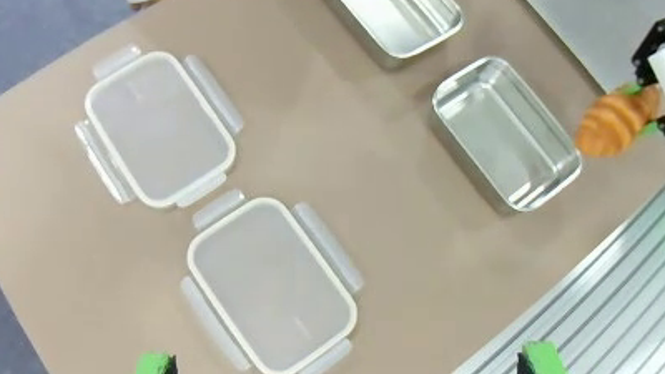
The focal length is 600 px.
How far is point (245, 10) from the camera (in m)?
0.763
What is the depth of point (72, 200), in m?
0.658
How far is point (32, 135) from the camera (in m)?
0.672
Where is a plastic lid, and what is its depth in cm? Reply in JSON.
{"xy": [158, 128], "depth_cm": 69.6}
